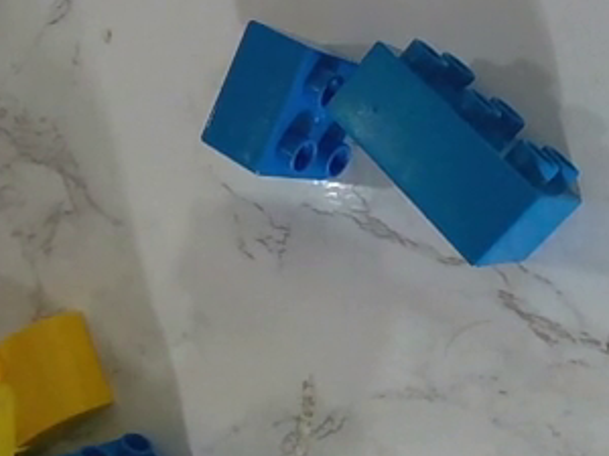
Jaw opening for the glossy blue lego brick located at column 496, row 193? (Unit: cm)
2.8 cm.
the depth at the glossy blue lego brick located at column 496, row 193? (Unit: cm)
15.1 cm.
Give me the longest visible dimension of the glossy blue lego brick located at column 496, row 193. (Unit: cm)
5.3 cm.
If I'm looking through this camera, how far away is the yellow lego brick located at column 49, row 365? (Unit: cm)
24.3 cm.
